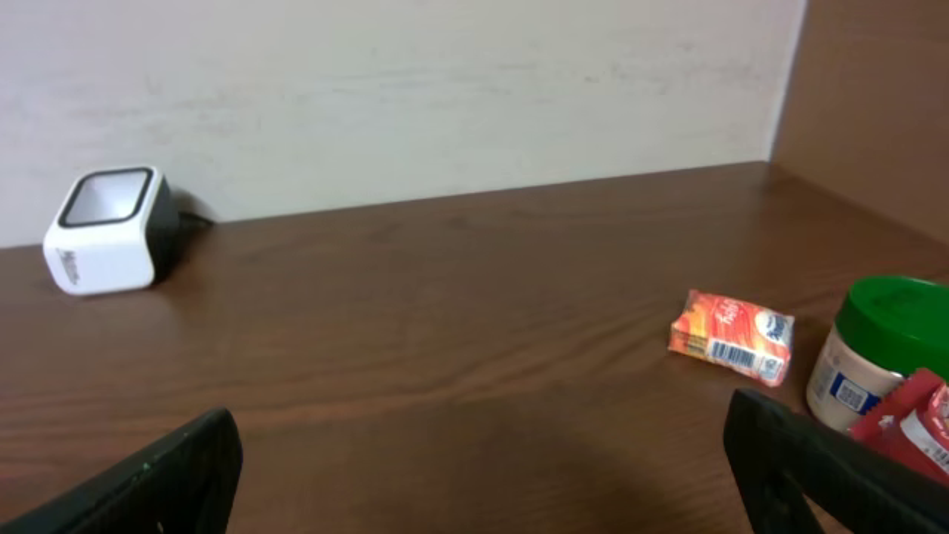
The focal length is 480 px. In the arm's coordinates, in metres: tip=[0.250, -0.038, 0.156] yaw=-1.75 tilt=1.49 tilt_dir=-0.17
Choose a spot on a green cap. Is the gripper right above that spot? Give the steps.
Green cap: at (891, 321)
Spot straight below the gripper: below the image
Gap right in the image ~ 0.216 m
Gap up in the image ~ 0.141 m
Image right, in the arm's axes = (cos(yaw), sin(yaw)) = (cos(-1.75), sin(-1.75)) = (-0.178, -0.984)
Image up, in the arm's axes = (-sin(yaw), cos(yaw)) = (0.984, -0.178)
Move = gap right * image right + gap up * image up = 0.216 * (-0.178, -0.984) + 0.141 * (0.984, -0.178) = (0.100, -0.238) m
Target = tip + move = (0.250, -0.038) + (0.100, -0.238) = (0.350, -0.276) m
Distance to move = sqrt(0.100**2 + (-0.238)**2) = 0.258 m
Lined up (within 0.02 m)? 0.258 >= 0.02, so no
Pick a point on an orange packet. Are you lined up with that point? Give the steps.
Orange packet: at (730, 333)
Spot straight below the gripper: below the image
Gap right in the image ~ 0.172 m
Gap up in the image ~ 0.205 m
Image right, in the arm's axes = (cos(yaw), sin(yaw)) = (cos(-1.75), sin(-1.75)) = (-0.178, -0.984)
Image up, in the arm's axes = (-sin(yaw), cos(yaw)) = (0.984, -0.178)
Move = gap right * image right + gap up * image up = 0.172 * (-0.178, -0.984) + 0.205 * (0.984, -0.178) = (0.171, -0.206) m
Target = tip + move = (0.250, -0.038) + (0.171, -0.206) = (0.421, -0.244) m
Distance to move = sqrt(0.171**2 + (-0.206)**2) = 0.268 m
Lined up (within 0.02 m)? 0.268 >= 0.02, so no
